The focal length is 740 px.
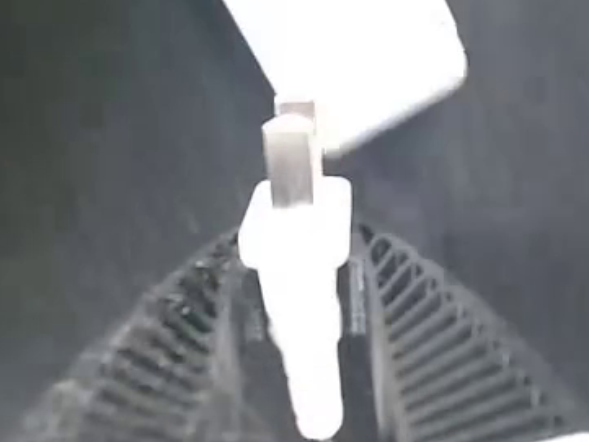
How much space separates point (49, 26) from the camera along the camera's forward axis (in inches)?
4.96

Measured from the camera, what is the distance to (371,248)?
0.386 ft

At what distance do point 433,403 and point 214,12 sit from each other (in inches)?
2.96

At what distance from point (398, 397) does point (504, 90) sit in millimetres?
68

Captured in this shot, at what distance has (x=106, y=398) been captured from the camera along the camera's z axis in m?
0.09

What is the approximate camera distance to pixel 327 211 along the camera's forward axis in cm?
11.3

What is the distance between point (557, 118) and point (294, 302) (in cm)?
6.3

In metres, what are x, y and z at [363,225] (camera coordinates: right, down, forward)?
(0.011, 0.001, 0.122)

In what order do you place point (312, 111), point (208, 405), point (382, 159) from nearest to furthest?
point (208, 405) < point (312, 111) < point (382, 159)

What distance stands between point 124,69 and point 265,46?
28mm

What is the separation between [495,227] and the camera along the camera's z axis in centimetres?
14.1

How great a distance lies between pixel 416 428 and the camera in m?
0.09

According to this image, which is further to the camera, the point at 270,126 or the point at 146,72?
the point at 146,72

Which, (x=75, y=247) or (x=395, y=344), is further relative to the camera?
(x=75, y=247)

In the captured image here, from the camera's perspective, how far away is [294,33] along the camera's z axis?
0.369ft

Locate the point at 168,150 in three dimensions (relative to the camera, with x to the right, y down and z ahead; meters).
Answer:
(-0.022, -0.013, 0.133)

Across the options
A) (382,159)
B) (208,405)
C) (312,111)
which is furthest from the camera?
(382,159)

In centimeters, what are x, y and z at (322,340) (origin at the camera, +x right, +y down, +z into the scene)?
(0.4, 1.8, 11.5)

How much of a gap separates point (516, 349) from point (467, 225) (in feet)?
0.16

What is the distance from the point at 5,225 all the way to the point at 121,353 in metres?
0.05

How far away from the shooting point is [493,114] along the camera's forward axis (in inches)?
5.33

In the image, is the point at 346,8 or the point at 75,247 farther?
the point at 75,247

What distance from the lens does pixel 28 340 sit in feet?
0.46
